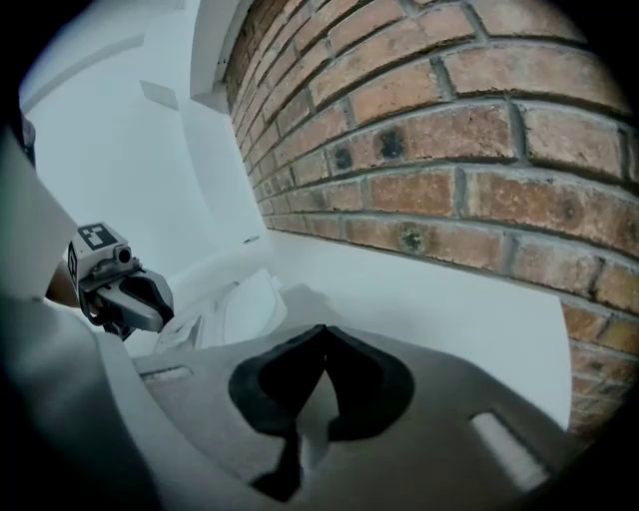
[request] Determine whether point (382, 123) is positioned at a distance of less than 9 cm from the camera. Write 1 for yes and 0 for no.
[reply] 0
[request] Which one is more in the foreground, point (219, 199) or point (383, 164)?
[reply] point (383, 164)
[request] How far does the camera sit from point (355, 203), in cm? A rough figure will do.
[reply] about 23 cm
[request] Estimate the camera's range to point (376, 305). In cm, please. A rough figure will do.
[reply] about 15 cm
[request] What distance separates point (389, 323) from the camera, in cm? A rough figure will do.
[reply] about 13 cm
